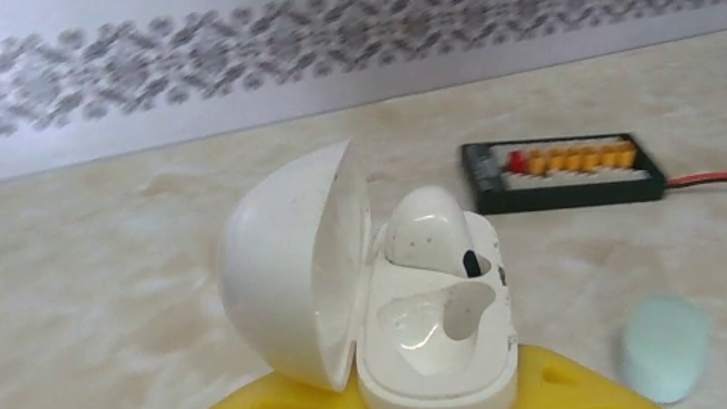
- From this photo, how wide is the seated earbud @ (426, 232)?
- approx. 1.2 cm
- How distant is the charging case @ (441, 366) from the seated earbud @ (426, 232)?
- approx. 2.1 cm
